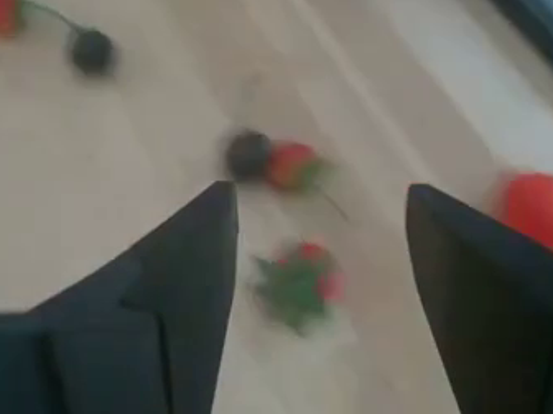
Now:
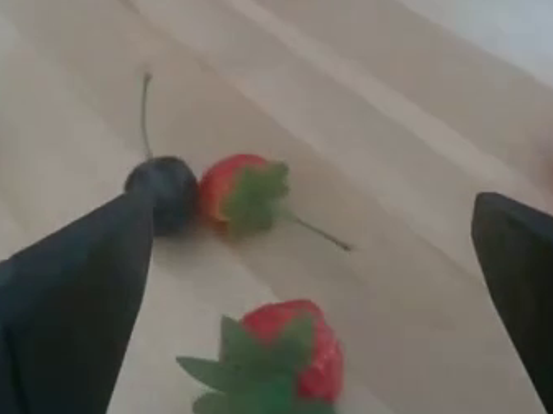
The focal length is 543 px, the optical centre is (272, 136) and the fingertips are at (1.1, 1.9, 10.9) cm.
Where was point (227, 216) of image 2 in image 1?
[285, 183]
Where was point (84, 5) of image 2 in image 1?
out of view
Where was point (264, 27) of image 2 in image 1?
[326, 47]
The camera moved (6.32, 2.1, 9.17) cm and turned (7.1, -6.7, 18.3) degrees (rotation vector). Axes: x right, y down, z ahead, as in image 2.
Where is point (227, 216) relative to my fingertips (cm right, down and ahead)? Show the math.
In image 1: (285, 183)
Lens distortion: small
Corrected for the turn = (285, 183) rotated by (-7.1, 6.7, -18.3) degrees = (374, 235)
Shift in x = 374 − 227 = 147 px
Pixels from centre = 374 − 272 = 102 px
Depth = (focal length × move right − pixels from centre × move ahead) ÷ shift = (543 × 6.32 − 102 × 9.17) ÷ 147 = (3431.76 − 935.34) ÷ 147 = 2496.42 ÷ 147 = 17.0 cm
Right of the camera = (x − centre x) × depth ÷ focal length = (227 − 272) × 17.0 ÷ 543 = -1.4 cm
Down from the camera = (y − centre y) × depth ÷ focal length = (216 − 136) × 17.0 ÷ 543 = 2.5 cm
Offset = (right, down, depth) − fingertips = (-1.4, 2.5, 17.0) − (1.1, 1.9, 10.9) = (-2.5, 0.6, 6.1) cm
Is that point where the fingertips would close? no
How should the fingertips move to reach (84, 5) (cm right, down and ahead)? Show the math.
In image 1: out of view, so can't triangulate
Estimated depth ≈ 25.9 cm
Right of the camera = (x − centre x) × depth ÷ focal length = (84 − 272) × 25.9 ÷ 543 = -9.0 cm
Down from the camera = (y − centre y) × depth ÷ focal length = (5 − 136) × 25.9 ÷ 543 = -6.2 cm
Offset = (right, down, depth) − fingertips = (-9.0, -6.2, 25.9) − (1.1, 1.9, 10.9) = (-10.1, -8.1, 15.0) cm
Is that point where the fingertips would close? no
